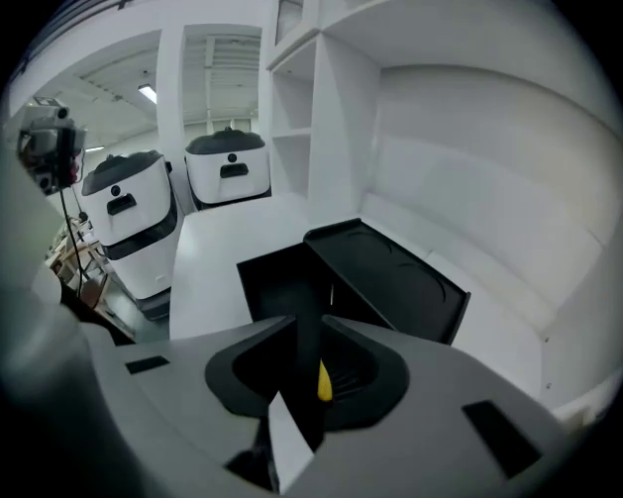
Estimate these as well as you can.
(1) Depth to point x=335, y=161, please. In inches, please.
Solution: 14.3
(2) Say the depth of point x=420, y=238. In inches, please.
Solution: 15.1
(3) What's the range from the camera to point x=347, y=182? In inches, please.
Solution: 16.7
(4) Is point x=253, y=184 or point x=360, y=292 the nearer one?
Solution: point x=360, y=292
